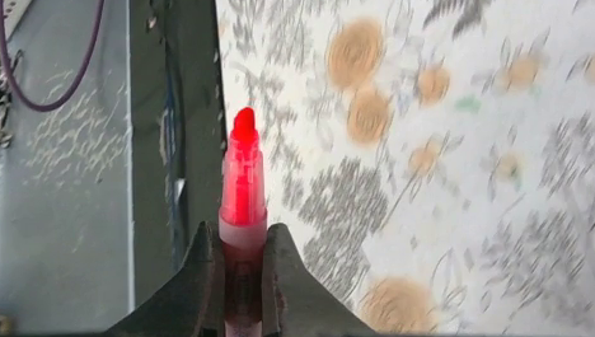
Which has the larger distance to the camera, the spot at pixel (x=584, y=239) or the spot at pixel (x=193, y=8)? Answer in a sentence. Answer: The spot at pixel (x=193, y=8) is further.
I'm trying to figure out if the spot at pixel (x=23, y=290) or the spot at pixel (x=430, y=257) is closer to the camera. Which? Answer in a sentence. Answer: The closer one is the spot at pixel (x=430, y=257).
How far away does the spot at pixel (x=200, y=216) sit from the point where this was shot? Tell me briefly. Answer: Looks like 390 mm.
